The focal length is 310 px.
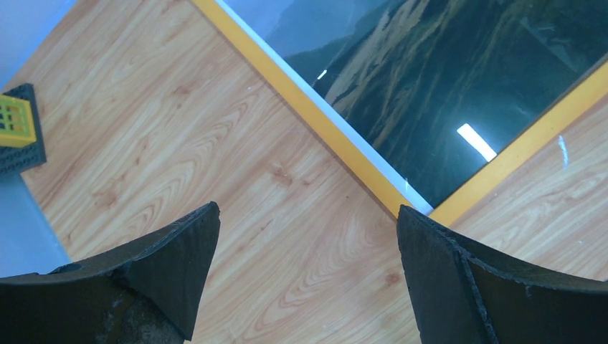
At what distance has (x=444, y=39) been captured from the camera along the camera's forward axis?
32.0 centimetres

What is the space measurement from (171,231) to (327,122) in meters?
0.257

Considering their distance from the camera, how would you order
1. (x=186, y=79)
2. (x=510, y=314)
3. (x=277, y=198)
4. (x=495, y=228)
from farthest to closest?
1. (x=186, y=79)
2. (x=277, y=198)
3. (x=495, y=228)
4. (x=510, y=314)

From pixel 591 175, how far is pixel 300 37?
12.99 inches

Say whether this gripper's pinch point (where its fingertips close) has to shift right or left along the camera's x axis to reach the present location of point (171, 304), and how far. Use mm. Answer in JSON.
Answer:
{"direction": "left", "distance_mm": 42}

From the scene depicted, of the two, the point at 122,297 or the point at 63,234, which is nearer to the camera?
the point at 122,297

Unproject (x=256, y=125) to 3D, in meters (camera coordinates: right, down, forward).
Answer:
(-0.065, -0.061, 0.381)

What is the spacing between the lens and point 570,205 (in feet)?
0.965

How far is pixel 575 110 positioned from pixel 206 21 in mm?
427

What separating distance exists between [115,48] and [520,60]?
512mm

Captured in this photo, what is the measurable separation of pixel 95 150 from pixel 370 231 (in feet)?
1.318

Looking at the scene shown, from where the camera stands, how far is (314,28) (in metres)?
0.357

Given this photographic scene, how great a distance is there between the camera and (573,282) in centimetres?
6.6

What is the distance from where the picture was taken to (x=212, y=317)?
38.2 cm

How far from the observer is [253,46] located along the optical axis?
368mm

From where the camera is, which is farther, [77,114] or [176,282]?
[77,114]

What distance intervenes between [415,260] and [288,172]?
257mm

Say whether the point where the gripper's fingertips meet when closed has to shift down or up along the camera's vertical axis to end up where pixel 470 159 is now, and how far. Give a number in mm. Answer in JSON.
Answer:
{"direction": "up", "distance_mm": 33}

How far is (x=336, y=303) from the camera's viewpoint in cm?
34.5

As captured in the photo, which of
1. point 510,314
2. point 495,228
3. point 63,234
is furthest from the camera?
point 63,234

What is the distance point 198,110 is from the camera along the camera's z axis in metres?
0.403

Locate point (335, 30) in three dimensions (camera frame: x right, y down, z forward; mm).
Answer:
(30, -164, 350)

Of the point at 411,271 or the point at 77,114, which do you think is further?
the point at 77,114

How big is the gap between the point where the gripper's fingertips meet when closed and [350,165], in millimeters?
189

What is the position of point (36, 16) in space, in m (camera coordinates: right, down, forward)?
(-0.402, -0.235, 0.453)

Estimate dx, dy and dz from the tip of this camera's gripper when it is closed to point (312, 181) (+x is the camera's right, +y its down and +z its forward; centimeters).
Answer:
(0.4, -1.0, 21.0)

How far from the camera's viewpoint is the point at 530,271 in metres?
0.076
